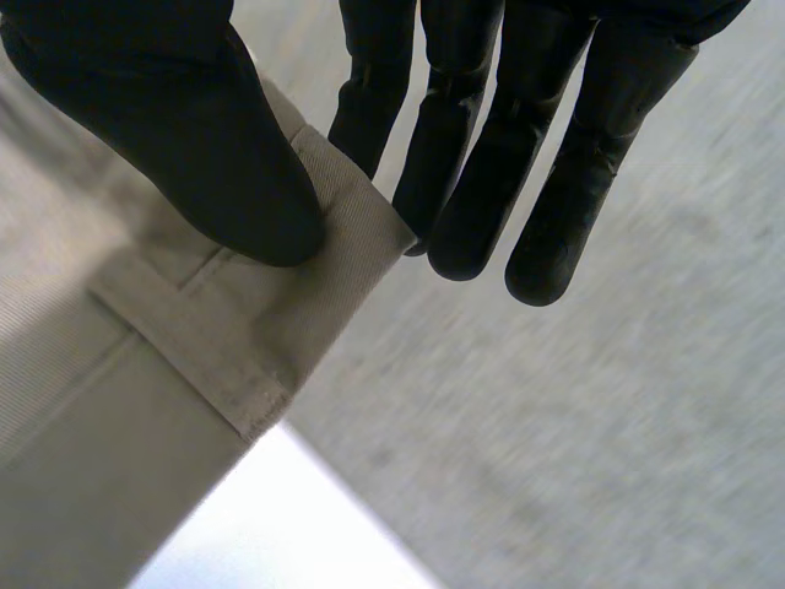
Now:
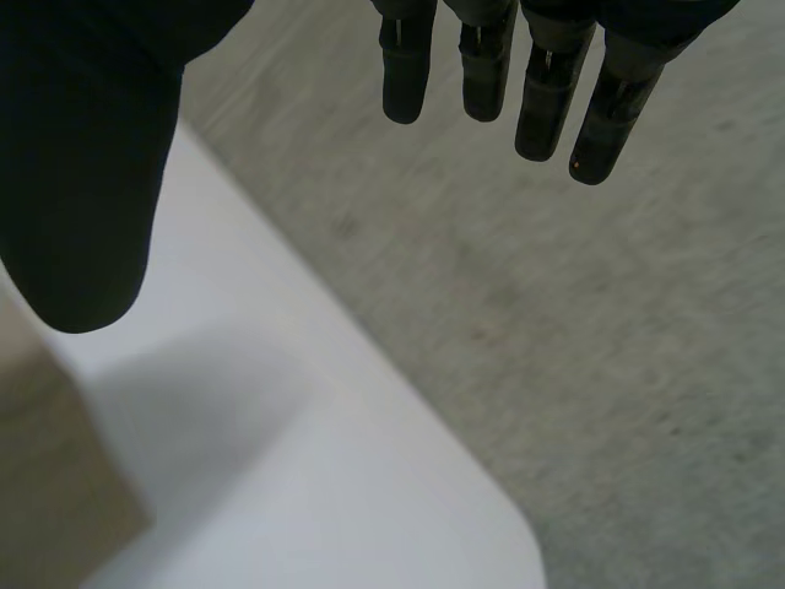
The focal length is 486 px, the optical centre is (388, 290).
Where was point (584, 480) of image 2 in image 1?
out of view
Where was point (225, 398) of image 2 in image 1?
out of view
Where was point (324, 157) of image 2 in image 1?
[357, 399]
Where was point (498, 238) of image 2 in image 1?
[513, 458]
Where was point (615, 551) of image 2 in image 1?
out of view
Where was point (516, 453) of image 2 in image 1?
out of view
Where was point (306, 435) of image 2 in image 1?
out of view
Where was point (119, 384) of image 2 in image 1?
out of view
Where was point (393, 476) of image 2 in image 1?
out of view
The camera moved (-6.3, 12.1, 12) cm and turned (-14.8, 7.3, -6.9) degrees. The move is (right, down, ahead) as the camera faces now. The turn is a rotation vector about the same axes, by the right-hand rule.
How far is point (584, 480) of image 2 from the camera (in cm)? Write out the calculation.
Match in image 1: out of view, so can't triangulate
Estimated depth: about 58.4 cm
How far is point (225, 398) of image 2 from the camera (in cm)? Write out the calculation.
Match in image 1: out of view, so can't triangulate
Estimated depth: about 31.4 cm
